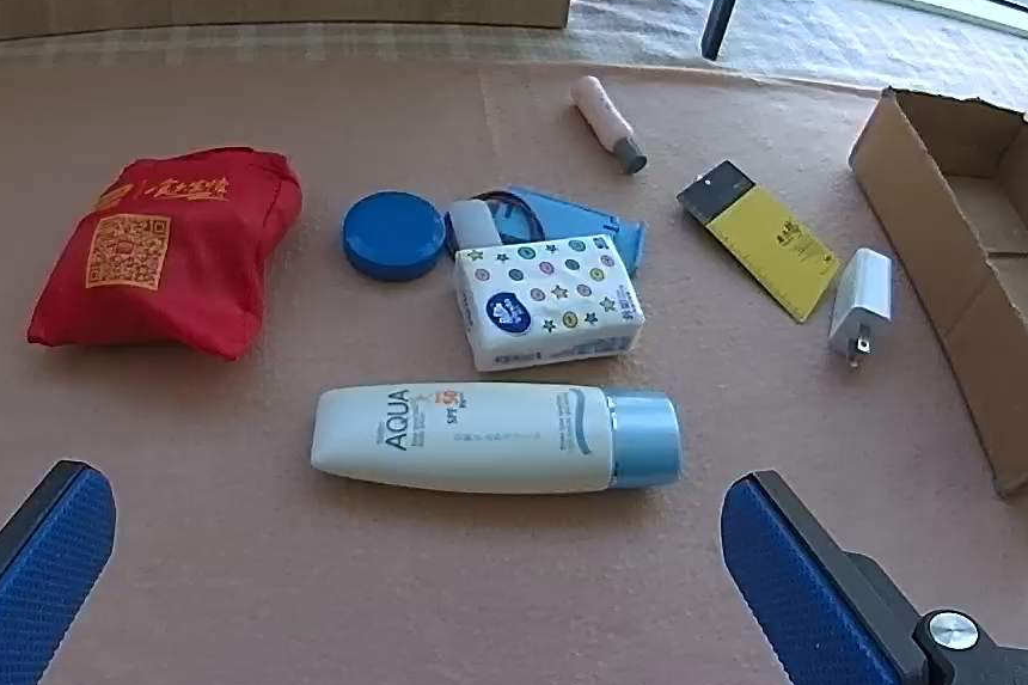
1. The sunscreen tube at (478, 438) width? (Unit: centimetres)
About 4.3 centimetres, judging by the image.
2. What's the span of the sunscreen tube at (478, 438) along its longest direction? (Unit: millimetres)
Best guess, 144 millimetres.
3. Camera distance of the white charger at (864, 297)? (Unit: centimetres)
It's 32.0 centimetres away.
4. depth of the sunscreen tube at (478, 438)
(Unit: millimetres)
It's roughly 271 millimetres from the lens.
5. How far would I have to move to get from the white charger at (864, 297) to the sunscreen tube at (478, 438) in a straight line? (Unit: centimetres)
Roughly 21.1 centimetres.
